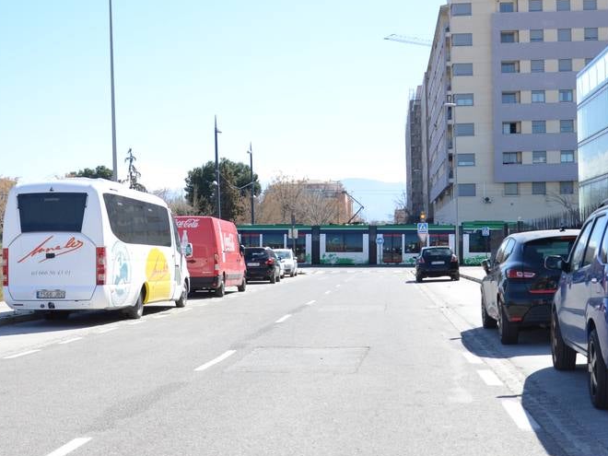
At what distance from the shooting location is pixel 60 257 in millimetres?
20052

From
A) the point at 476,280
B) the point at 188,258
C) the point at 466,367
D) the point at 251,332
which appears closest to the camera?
the point at 466,367

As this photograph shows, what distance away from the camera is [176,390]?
411 inches

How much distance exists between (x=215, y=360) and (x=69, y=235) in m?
7.78

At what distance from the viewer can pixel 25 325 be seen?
21.1 meters

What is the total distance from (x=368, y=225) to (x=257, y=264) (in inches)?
875

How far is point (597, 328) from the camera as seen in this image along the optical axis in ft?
28.2

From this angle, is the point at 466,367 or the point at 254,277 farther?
the point at 254,277

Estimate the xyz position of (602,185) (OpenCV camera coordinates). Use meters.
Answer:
(17.40, -2.46, 58.74)

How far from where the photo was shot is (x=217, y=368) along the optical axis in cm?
1224

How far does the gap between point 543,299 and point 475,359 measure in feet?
5.87

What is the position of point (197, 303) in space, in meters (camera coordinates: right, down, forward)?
(-3.04, 2.17, 29.16)

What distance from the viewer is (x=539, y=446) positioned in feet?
23.7

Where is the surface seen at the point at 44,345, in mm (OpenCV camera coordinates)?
(-4085, 1863, 16097)

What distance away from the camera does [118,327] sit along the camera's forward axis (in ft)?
65.1

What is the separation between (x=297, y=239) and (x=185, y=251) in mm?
40944

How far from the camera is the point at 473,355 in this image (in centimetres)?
1363

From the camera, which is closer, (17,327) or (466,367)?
(466,367)

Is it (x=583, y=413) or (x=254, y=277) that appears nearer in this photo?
(x=583, y=413)

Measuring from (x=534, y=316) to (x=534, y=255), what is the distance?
2.84ft

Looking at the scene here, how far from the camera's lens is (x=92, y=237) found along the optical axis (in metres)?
19.9

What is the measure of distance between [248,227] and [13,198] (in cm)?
4548

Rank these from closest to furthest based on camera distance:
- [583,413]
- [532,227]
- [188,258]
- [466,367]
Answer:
[583,413], [466,367], [188,258], [532,227]
